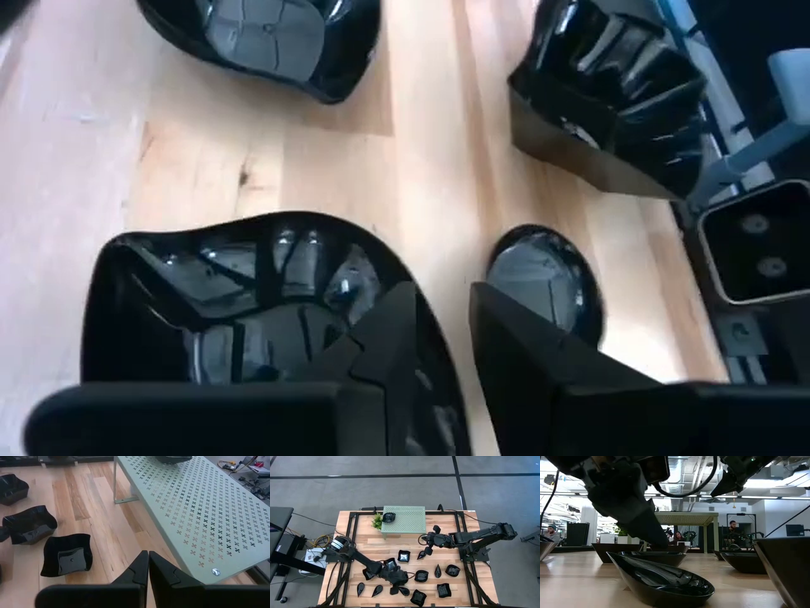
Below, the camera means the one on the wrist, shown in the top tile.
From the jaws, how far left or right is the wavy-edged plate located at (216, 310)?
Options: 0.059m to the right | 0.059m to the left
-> 0.059m to the left
